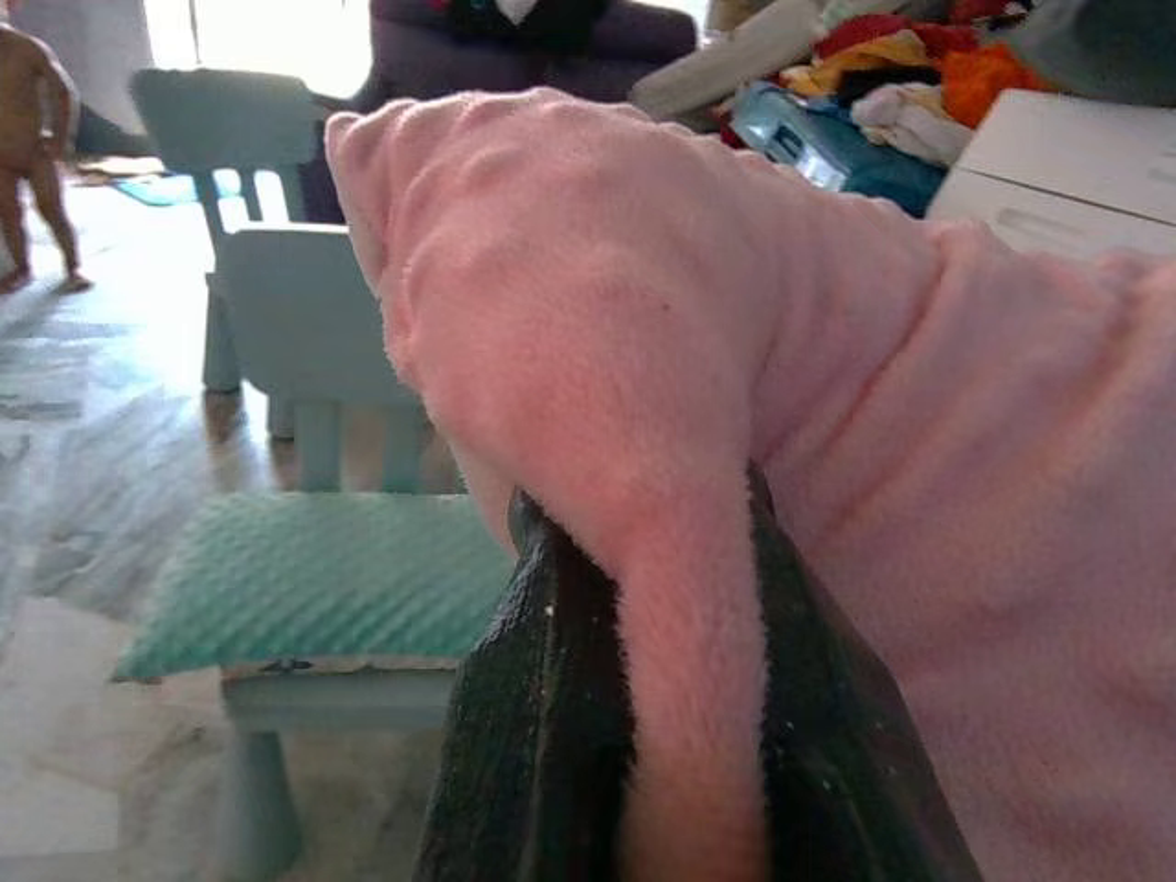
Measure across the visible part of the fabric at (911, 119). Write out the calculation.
True size ≈ 10.4 cm
Edges: (900, 150), (924, 84)
Apparent size = √((924 − 900)² + (150 − 84)²) = 70 px
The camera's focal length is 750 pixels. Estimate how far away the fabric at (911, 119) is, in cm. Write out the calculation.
Distance = focal length × true size / apparent size = 750 × 10.4 / 70 = 111.4 cm
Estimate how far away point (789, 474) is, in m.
0.106
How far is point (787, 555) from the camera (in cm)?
6.3
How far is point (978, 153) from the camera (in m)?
0.962
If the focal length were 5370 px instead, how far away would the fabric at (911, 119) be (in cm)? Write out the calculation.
Distance = focal length × true size / apparent size = 5370 × 10.4 / 70 = 797.8 cm
